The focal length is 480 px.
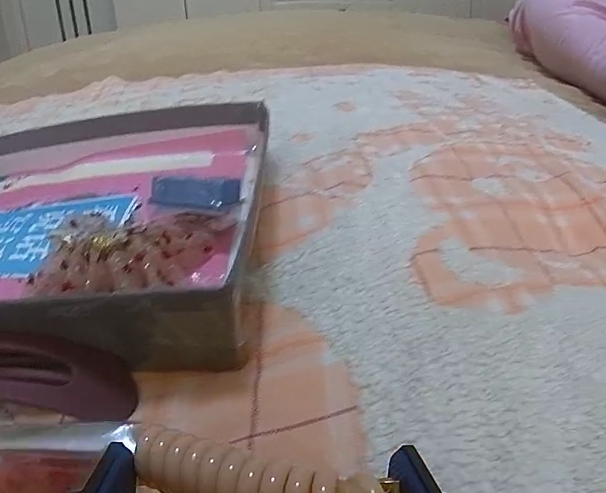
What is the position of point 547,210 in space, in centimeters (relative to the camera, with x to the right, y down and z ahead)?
(15.6, -2.9, 28.0)

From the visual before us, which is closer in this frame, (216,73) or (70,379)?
(70,379)

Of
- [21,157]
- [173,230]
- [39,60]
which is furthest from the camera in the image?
[39,60]

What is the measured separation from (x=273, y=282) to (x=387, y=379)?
77 mm

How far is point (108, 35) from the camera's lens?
1327mm

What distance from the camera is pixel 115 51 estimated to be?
3.131 ft

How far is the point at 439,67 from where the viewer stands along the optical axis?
2.207 feet

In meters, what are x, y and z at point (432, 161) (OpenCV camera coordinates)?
(0.091, -0.062, 0.331)

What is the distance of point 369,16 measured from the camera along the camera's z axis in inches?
53.73

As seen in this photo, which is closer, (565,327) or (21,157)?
(565,327)

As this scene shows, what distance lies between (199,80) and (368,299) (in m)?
0.427

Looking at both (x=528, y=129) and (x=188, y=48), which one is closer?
(x=528, y=129)

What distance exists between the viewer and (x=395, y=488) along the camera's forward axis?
0.098 meters

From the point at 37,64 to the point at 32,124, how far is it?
72.7 centimetres

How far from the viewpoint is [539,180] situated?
0.316 metres

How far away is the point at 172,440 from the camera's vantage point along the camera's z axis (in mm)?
102

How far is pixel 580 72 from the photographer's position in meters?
0.634

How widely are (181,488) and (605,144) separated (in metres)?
0.478

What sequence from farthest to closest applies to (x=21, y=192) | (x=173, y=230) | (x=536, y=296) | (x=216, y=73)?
(x=216, y=73), (x=21, y=192), (x=173, y=230), (x=536, y=296)

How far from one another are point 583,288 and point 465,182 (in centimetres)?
11.6

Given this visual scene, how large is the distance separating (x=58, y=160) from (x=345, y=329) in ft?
0.955

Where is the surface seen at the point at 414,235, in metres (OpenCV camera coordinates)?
(0.058, -0.007, 0.246)

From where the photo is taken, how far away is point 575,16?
2.064 feet
